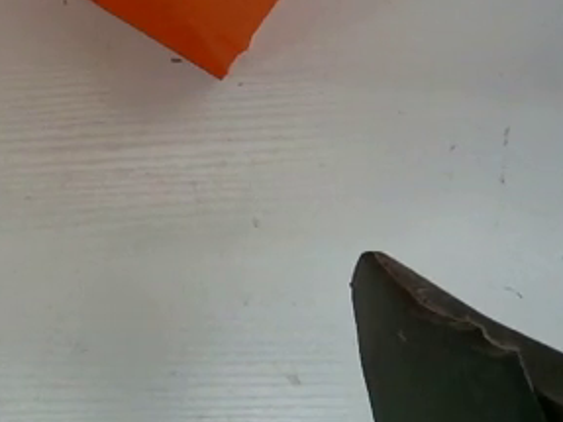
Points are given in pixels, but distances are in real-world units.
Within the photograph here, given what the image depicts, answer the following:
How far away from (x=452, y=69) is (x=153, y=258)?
0.147 meters

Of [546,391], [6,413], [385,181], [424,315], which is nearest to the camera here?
[546,391]

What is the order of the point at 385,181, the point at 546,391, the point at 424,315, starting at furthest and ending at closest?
the point at 385,181, the point at 424,315, the point at 546,391

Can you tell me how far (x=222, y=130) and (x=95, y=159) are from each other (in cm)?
5.3

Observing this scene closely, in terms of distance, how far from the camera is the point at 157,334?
310 mm

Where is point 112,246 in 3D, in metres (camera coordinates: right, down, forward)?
(-0.069, 0.014, 0.307)

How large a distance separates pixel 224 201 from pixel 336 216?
1.84 inches

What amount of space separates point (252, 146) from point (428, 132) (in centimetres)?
7.4

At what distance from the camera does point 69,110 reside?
0.304 m

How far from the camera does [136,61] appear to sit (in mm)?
308

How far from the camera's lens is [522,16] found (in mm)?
338

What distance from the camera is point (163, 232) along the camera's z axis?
0.311 m

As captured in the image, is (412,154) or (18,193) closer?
(18,193)

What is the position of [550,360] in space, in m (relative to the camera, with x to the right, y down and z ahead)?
(0.032, 0.018, 0.098)

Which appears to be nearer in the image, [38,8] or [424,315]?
[424,315]

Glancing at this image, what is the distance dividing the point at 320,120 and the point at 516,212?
0.091m

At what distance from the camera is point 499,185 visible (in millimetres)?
336

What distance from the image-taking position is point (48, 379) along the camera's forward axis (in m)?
0.302

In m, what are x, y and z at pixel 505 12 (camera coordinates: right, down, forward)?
(0.094, -0.084, 0.336)

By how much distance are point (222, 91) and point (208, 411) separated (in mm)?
131

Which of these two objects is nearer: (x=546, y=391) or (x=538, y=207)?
(x=546, y=391)

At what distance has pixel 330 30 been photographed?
32.3 centimetres

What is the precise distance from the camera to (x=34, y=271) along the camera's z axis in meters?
0.301
